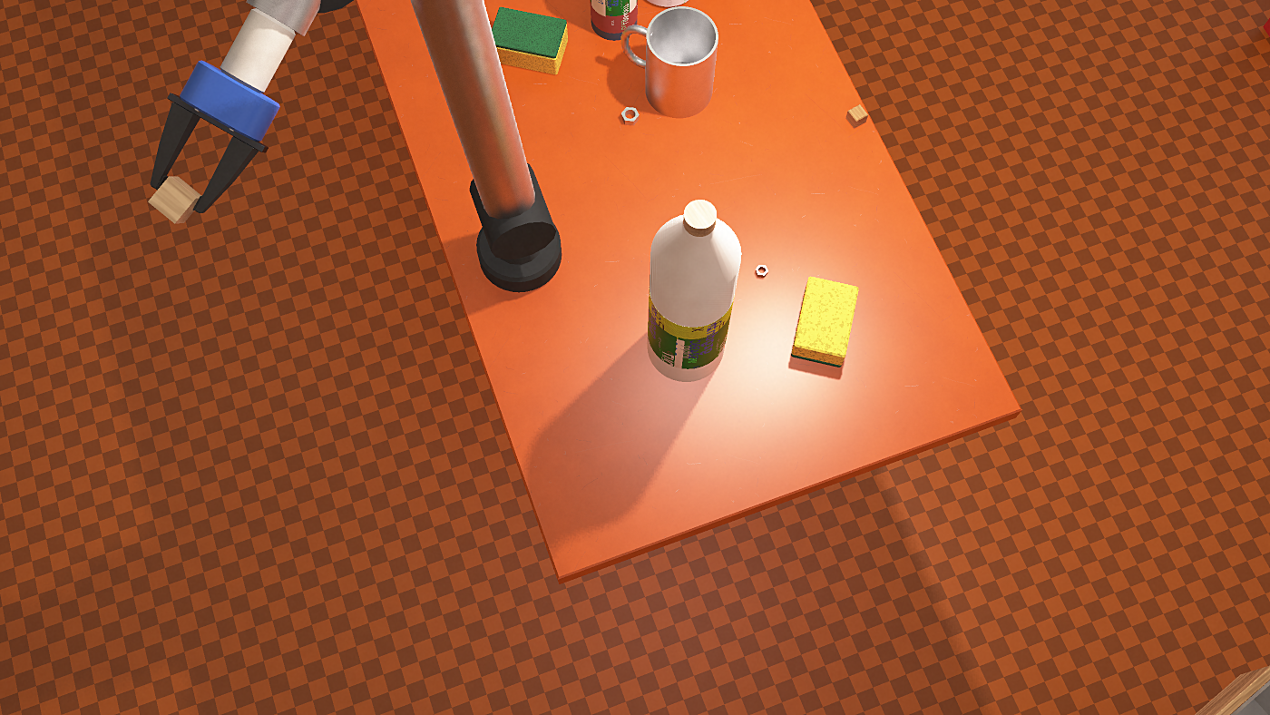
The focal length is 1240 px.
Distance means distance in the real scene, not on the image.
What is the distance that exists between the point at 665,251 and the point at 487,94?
0.221 meters

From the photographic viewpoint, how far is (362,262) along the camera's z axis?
2.350 meters

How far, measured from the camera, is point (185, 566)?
213.0cm

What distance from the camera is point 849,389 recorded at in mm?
1400

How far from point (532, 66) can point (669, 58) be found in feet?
0.561

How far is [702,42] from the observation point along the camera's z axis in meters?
1.506

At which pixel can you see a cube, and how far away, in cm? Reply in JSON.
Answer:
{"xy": [856, 116], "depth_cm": 151.4}

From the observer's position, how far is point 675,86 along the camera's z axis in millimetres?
1472

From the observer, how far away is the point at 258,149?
1.121 meters

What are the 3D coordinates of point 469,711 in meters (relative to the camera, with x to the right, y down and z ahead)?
(-0.272, 0.582, 2.042)

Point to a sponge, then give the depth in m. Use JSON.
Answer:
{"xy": [530, 40], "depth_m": 1.527}

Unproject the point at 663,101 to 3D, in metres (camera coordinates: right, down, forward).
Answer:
(0.035, -0.311, 1.508)

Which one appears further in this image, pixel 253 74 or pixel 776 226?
pixel 776 226

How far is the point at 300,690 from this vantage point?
205.4cm

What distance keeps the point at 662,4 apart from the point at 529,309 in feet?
1.481

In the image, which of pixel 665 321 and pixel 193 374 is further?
pixel 193 374

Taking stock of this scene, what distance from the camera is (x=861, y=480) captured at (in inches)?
86.38

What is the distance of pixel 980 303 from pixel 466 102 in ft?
4.791

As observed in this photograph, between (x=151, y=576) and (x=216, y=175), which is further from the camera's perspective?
(x=151, y=576)
